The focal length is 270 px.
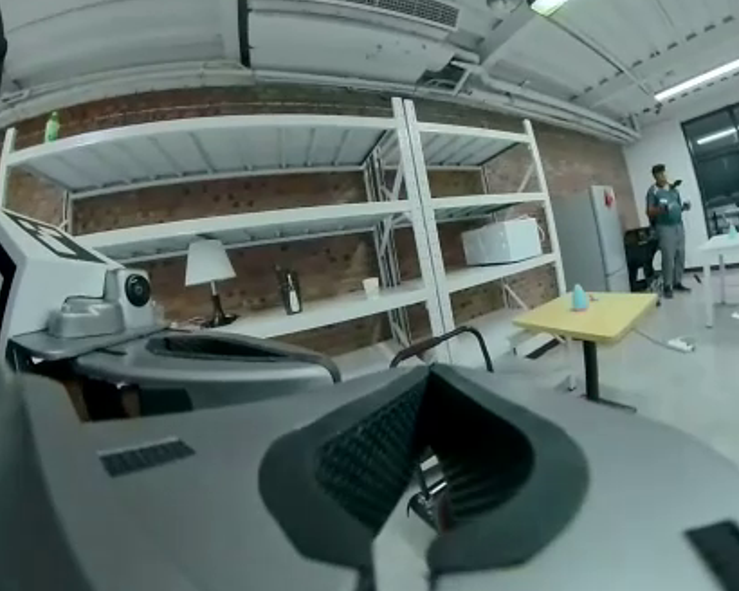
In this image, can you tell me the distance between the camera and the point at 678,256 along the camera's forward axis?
2.205m

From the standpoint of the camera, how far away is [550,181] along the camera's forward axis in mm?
2426

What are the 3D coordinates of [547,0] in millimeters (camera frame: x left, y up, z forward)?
(-911, 1601, 716)

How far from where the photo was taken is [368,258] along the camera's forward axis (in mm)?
1856

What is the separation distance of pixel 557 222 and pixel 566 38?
6.062 feet

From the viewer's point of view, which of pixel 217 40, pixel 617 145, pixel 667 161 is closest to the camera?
pixel 217 40

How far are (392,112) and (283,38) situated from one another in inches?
38.85

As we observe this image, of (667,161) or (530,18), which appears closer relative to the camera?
(530,18)

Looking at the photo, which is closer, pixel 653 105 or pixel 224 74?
pixel 224 74

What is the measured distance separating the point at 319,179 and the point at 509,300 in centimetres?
178.7

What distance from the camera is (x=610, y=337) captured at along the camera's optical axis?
84.7cm

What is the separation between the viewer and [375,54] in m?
1.375

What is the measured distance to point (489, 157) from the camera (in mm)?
1831

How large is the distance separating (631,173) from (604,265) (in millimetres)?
3398

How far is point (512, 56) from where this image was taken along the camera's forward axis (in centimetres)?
166.9

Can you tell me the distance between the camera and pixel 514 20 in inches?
45.08

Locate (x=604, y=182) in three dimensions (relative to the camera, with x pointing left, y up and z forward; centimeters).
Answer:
(-349.1, 155.3, 284.2)

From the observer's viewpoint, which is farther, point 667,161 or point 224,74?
point 667,161

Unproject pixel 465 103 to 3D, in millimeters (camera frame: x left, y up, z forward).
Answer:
(-843, 1765, 1982)

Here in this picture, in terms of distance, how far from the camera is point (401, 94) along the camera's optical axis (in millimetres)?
1793

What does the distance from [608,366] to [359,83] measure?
2990mm

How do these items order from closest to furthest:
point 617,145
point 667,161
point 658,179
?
point 658,179 → point 667,161 → point 617,145

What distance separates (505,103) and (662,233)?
9.210ft
